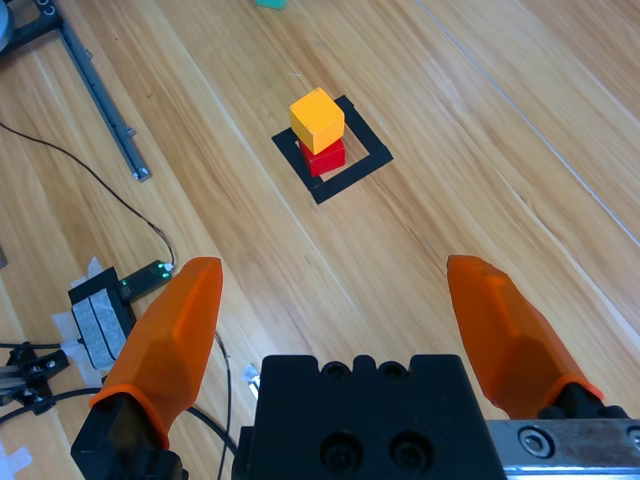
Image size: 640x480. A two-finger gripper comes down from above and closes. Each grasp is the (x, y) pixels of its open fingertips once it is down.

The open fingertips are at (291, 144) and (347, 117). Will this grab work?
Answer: Yes

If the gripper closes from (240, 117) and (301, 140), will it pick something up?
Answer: No

